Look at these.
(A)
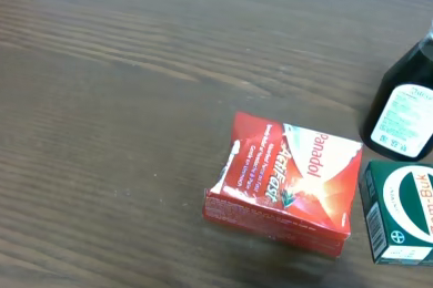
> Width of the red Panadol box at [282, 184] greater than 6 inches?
no
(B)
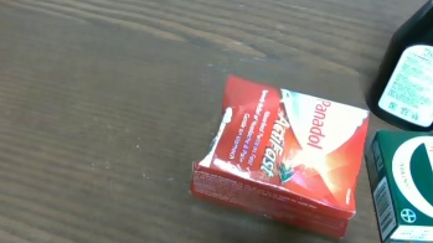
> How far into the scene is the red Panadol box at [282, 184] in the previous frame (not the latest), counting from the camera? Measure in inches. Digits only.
8.2
